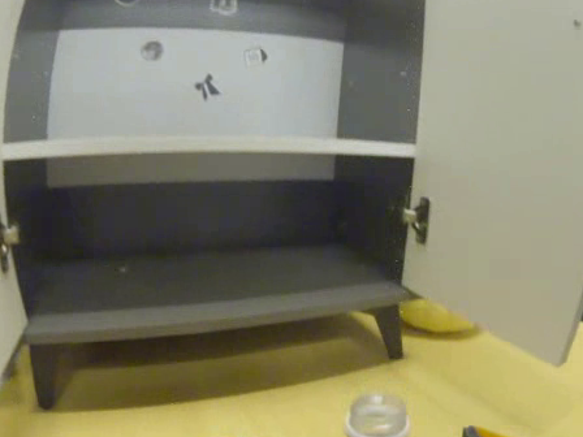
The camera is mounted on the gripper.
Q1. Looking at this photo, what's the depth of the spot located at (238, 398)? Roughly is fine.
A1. It's roughly 16 inches from the lens.

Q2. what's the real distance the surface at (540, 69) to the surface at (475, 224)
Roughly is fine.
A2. My estimate is 8 inches.

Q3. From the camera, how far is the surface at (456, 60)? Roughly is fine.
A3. Depth: 17 inches.

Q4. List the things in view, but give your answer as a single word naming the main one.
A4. Cabinet

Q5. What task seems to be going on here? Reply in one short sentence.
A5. It's not certain, but the robot may be about to put something in or take something out of the small cabinet.

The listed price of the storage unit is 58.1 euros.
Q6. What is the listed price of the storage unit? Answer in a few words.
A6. 58.1 euros

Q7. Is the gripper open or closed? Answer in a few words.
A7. Can't tell from this view

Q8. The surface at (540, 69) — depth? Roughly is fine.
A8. It's about 12 inches away.

